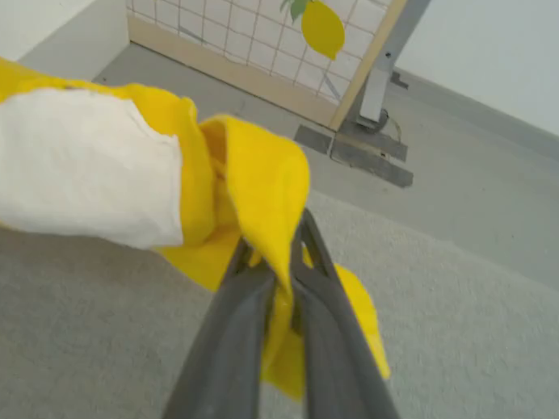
deeper of the surface at (364,11) and the surface at (256,71): the surface at (256,71)
camera range to the surface at (43,344): 19 centimetres
the surface at (45,24) z distance from camera: 58 centimetres
distance from the surface at (517,165) to the surface at (364,11): 56 centimetres
camera-to-surface at (378,94) distance: 79 centimetres
